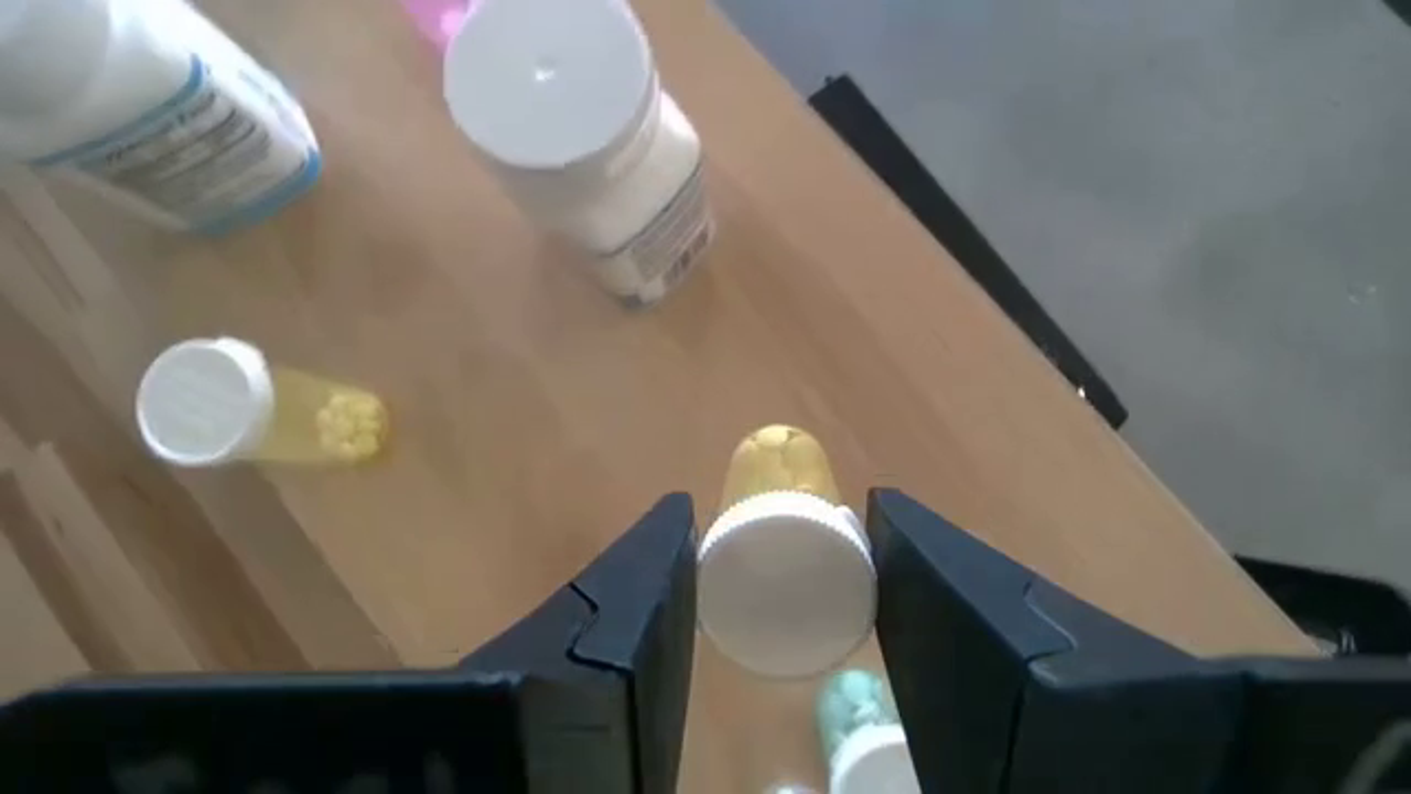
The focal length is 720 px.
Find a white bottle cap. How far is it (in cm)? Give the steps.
Location: (552, 73)
Opposite edges: (444, 84), (653, 84)
Apparent size = 653 − 444 = 209 px
Real size ≈ 3.9 cm
Distance = focal length × real size ÷ apparent size = 720 × 3.9 ÷ 209 = 13.4 cm
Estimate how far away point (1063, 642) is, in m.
0.063
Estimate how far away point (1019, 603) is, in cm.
7.0
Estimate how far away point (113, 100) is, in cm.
16.6
